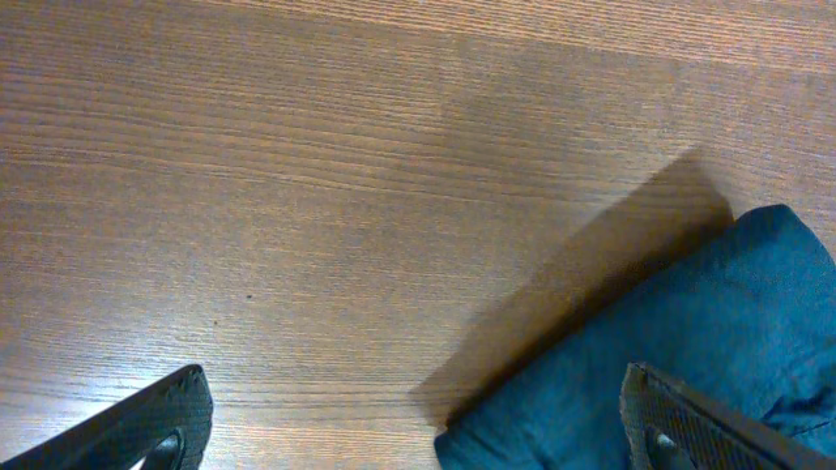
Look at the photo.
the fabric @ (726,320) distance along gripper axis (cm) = 13.2
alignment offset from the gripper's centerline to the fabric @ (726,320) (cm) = 18.3 to the right, 8.3 down
